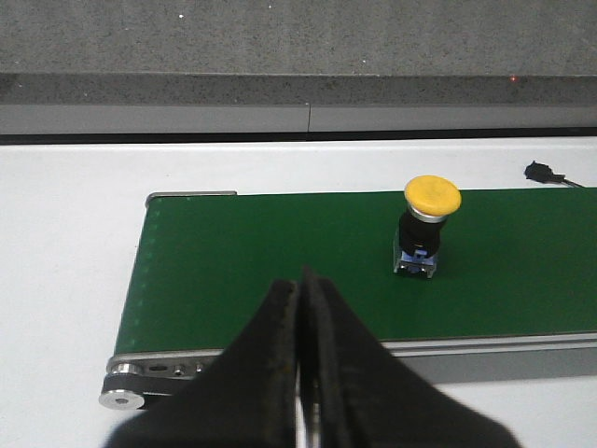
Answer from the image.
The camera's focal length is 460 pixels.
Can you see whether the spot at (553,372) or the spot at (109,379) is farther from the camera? spot at (553,372)
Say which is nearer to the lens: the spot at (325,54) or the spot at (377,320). spot at (377,320)
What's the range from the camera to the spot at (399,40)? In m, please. 0.584
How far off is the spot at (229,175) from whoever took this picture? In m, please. 0.532
